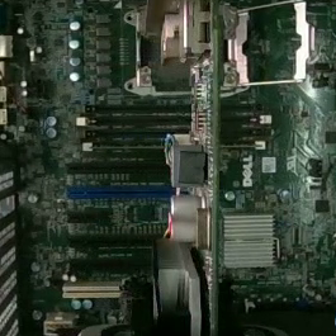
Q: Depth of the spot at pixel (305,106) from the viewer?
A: 41.8 cm
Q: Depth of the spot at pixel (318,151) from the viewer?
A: 42.2 cm
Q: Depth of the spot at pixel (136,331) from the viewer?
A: 11.3 cm
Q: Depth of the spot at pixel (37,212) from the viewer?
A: 41.7 cm
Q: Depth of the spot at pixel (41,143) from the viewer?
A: 41.1 cm
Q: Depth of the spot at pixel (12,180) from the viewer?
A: 39.5 cm
